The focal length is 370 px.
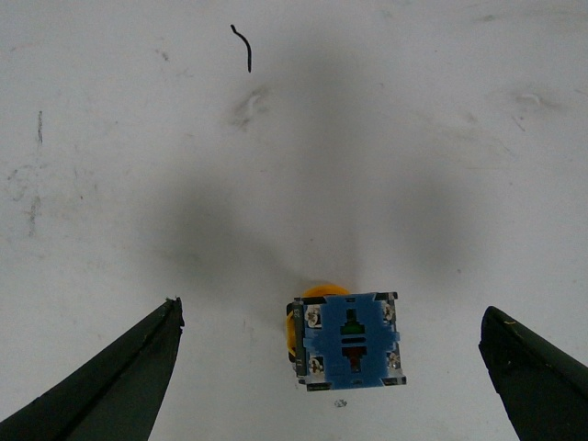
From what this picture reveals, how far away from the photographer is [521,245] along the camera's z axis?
0.664ft

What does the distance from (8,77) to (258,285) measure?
7.50 inches

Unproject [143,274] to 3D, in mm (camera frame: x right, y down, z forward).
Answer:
(-79, 26, 191)

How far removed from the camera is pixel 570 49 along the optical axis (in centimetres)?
23.1

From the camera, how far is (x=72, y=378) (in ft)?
0.23

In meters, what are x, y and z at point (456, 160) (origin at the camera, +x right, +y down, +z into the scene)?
(0.094, -0.038, 0.212)

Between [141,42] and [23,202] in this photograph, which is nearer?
[23,202]

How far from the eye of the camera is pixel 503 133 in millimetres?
217

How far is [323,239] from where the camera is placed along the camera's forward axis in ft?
0.65

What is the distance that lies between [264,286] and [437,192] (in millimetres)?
111

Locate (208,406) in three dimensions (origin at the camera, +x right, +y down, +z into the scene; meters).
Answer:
(-0.042, 0.089, 0.179)

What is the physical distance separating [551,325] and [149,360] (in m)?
0.20

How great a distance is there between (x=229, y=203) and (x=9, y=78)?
0.15 m

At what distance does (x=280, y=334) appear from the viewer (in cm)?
18.7

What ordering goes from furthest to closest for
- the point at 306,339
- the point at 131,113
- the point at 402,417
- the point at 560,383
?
the point at 131,113 → the point at 402,417 → the point at 306,339 → the point at 560,383

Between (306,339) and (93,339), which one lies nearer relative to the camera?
(306,339)

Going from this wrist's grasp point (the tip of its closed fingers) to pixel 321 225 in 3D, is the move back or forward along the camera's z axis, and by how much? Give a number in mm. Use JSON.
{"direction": "forward", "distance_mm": 99}

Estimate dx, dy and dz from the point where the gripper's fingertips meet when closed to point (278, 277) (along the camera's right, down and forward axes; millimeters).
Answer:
(-17, 6, 92)

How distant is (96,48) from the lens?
0.22 m

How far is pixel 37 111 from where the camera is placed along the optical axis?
20.8cm

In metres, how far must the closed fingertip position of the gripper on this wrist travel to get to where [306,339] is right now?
0.02

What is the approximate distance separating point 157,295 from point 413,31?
0.22 m

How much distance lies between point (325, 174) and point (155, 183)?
3.72 inches

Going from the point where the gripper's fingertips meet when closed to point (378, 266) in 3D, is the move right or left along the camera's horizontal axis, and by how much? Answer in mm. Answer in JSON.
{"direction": "right", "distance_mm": 36}

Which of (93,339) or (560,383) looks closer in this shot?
(560,383)

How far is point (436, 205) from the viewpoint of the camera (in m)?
0.20

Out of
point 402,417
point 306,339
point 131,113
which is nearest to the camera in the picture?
point 306,339
